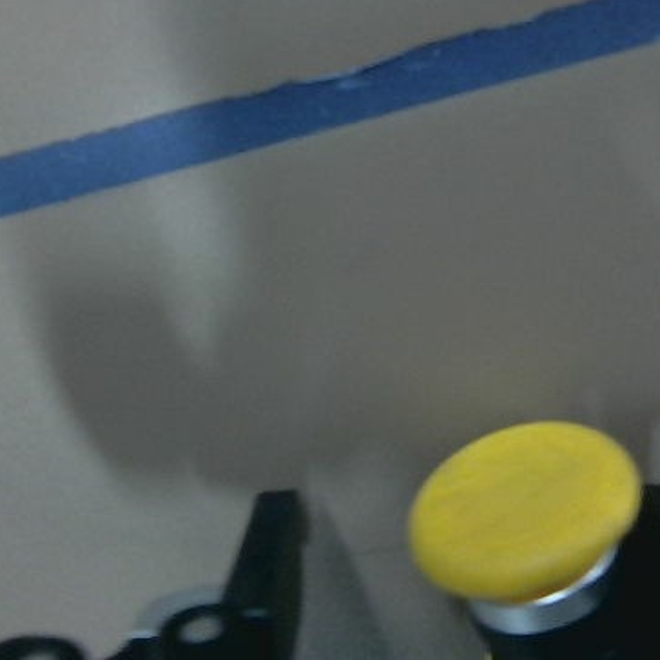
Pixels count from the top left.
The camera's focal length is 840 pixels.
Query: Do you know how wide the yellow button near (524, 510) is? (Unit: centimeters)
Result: The physical width of the yellow button near (524, 510) comes out to 3.9 cm.
